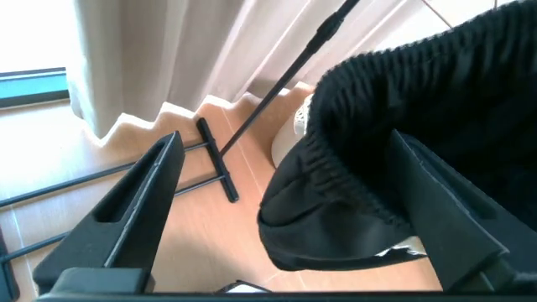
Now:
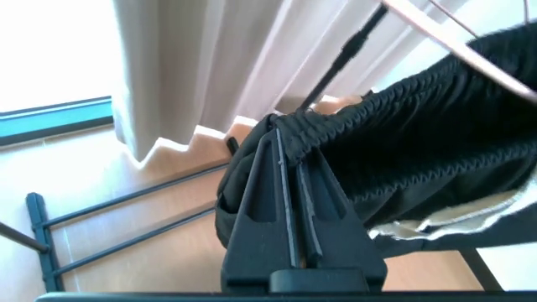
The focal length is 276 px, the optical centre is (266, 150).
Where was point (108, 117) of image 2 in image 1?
[63, 90]
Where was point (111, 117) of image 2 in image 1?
[66, 90]
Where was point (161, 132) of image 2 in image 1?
[124, 108]
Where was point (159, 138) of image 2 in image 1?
[122, 114]
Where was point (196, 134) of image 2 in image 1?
[163, 112]
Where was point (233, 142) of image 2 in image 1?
[203, 123]
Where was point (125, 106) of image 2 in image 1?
[83, 79]
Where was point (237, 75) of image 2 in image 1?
[207, 51]
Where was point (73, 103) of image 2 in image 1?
[20, 73]
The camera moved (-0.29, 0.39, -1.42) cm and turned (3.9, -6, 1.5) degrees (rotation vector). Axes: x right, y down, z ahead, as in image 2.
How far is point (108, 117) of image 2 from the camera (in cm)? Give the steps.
In image 1: (63, 90)
Lens distortion: small
Without the rotation = (63, 90) rotated by (-3.9, 6, -1.5) degrees = (105, 117)
Shift in x = 105 - 108 = -3 px, too small to triangulate
Depth by eye ~ 110.2 cm
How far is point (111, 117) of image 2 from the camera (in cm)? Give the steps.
In image 1: (66, 90)
Lens distortion: small
Without the rotation = (66, 90) rotated by (-3.9, 6, -1.5) degrees = (108, 117)
Shift in x = 108 - 111 = -3 px, too small to triangulate
Depth by eye ~ 110.9 cm
